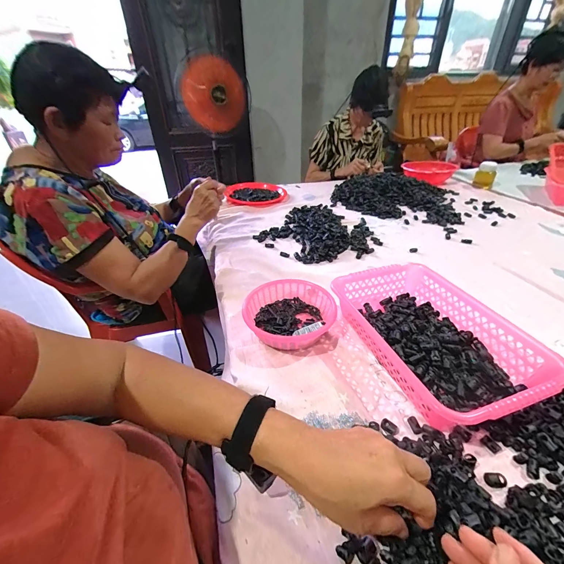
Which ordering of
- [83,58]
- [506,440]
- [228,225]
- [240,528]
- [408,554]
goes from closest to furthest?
[408,554] < [240,528] < [506,440] < [83,58] < [228,225]

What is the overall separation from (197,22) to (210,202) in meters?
1.943

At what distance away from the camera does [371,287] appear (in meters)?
0.567

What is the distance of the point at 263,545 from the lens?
0.924ft

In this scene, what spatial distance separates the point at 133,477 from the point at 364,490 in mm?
206

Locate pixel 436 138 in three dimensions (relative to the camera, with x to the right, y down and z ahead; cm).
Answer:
(124.5, -115.4, 223.1)

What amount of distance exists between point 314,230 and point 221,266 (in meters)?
0.309

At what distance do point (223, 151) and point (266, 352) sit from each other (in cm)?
224.9

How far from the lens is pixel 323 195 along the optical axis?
119.1 cm

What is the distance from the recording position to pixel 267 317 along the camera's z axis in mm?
541

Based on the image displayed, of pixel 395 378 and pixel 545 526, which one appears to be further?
pixel 395 378

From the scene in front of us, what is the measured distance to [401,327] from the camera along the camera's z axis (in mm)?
484

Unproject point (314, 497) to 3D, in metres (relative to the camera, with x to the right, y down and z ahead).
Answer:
(0.027, 0.182, 0.234)

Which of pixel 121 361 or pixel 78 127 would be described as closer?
pixel 121 361

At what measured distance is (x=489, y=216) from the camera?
980 mm

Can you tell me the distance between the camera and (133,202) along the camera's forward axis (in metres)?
0.768

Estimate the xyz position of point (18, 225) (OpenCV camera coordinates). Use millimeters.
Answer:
(-540, -115, 568)

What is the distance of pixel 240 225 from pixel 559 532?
35.39 inches

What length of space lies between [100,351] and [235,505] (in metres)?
0.228

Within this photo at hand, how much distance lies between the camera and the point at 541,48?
1417mm

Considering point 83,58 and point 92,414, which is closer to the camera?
point 92,414

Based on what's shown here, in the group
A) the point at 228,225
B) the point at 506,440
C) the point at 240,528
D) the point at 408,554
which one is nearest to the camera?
the point at 408,554

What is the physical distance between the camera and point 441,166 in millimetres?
1332
